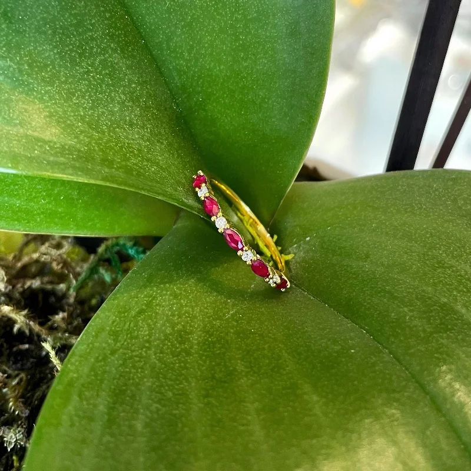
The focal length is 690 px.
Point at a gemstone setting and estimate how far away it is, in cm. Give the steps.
Position in the image: (235, 236)
Edges: (194, 175), (284, 289)
Size in the image = √((284 − 194)² + (289 − 175)²) = 145 px
Real size ≈ 1.9 cm
Distance from the camera = focal length × real size ÷ size in the image = 690 × 1.9 ÷ 145 = 9.0 cm
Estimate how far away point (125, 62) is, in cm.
8.6
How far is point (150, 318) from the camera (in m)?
0.08
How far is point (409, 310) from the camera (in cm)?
7.9
